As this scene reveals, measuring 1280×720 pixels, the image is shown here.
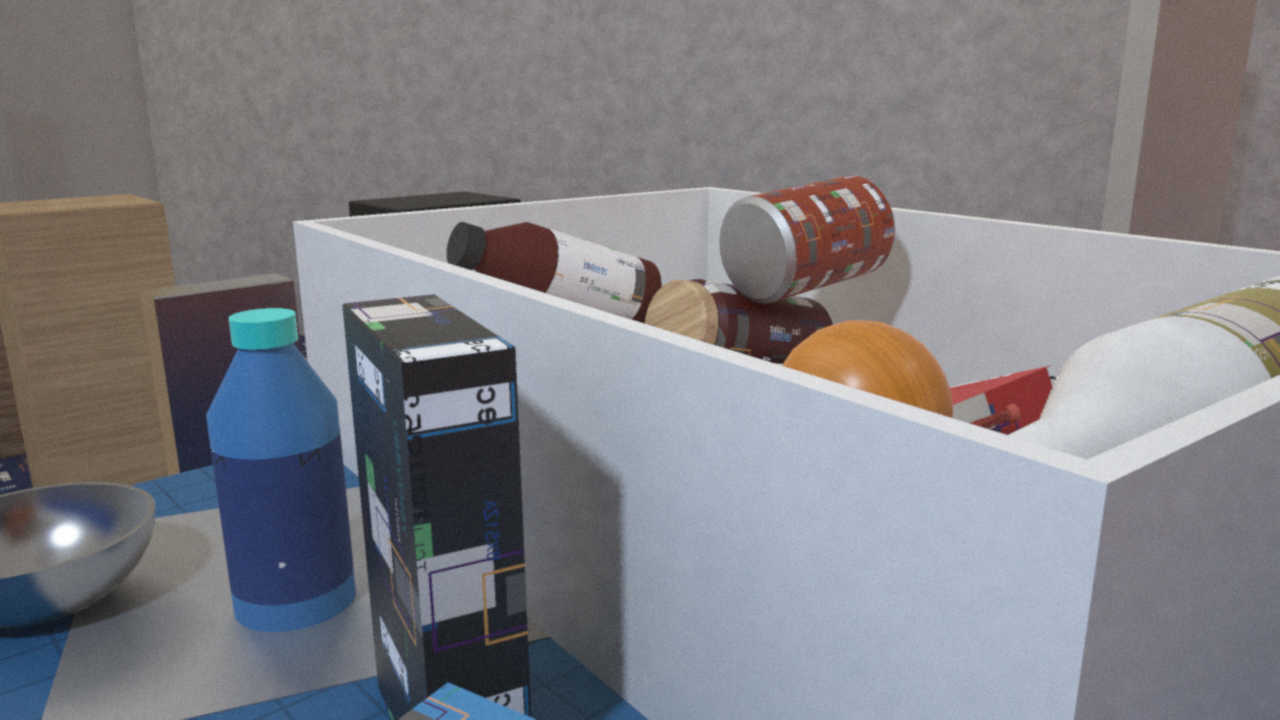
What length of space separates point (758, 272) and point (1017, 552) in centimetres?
41.3

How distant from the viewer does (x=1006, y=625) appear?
0.818 feet

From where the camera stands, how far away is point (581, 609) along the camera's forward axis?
43.4 centimetres

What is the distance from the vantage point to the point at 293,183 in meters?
4.318

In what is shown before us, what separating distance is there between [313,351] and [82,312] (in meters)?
1.644

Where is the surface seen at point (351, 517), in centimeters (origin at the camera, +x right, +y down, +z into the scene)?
(-18.3, 10.0, 59.5)

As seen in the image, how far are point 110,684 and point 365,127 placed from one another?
3.984 m

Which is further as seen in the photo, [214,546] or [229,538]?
[214,546]

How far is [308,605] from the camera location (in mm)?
470

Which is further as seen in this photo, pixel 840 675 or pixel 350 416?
pixel 350 416

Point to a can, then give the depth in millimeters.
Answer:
(806,237), 619 millimeters

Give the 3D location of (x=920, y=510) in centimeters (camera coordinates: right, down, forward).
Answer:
(7.9, 4.3, 26.6)

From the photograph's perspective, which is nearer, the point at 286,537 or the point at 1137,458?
the point at 1137,458

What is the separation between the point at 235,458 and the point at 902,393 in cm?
30.6

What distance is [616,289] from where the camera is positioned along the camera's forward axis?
66.0 cm

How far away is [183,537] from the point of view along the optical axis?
1.867 ft

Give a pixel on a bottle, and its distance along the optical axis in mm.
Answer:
(280,480), 448 mm

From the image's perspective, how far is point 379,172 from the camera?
13.612 ft

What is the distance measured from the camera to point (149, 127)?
4510mm
